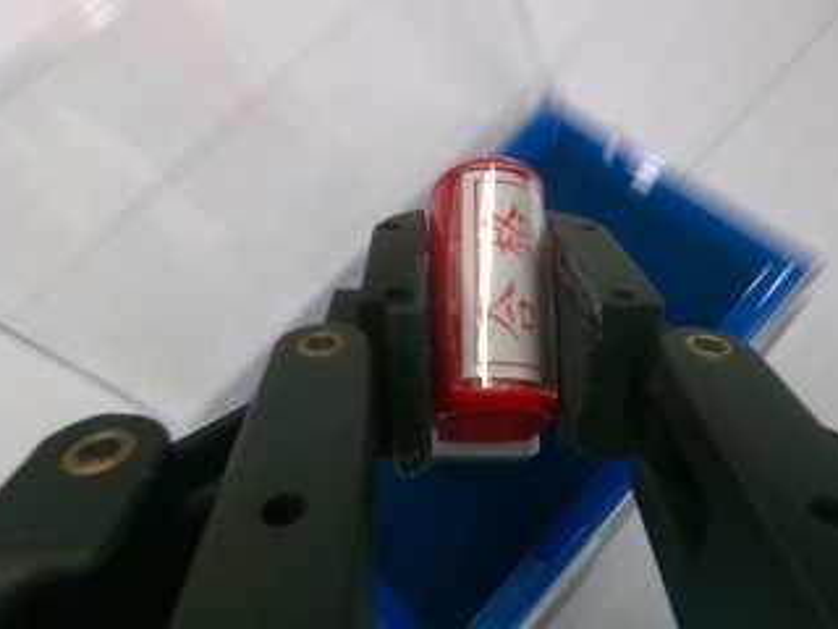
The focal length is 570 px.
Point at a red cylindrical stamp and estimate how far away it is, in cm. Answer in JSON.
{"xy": [493, 339], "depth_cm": 9.5}
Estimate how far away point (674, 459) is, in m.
0.08
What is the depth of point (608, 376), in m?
0.09
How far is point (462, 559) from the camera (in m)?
0.13
